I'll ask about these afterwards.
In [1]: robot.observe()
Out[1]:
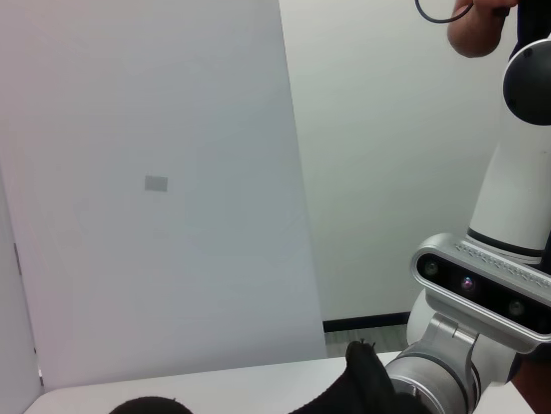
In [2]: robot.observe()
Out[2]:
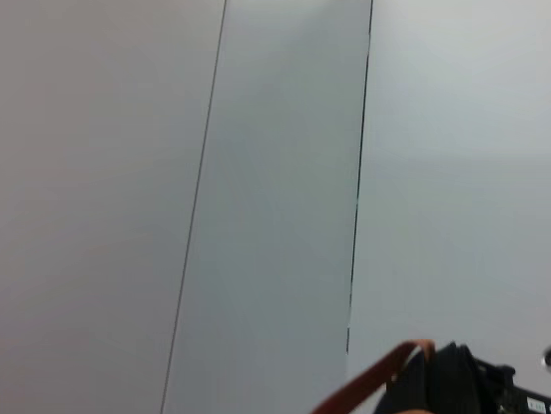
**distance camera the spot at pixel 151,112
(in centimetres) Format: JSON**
{"estimate_cm": 62.3}

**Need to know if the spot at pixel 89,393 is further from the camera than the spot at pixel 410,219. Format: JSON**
{"estimate": false}

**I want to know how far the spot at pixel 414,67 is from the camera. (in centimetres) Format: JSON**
{"estimate_cm": 107.4}

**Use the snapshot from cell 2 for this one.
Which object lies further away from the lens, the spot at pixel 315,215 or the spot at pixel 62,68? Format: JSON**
{"estimate": "spot at pixel 315,215"}

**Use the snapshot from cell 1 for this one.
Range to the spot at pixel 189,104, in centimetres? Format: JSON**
{"estimate_cm": 81.2}

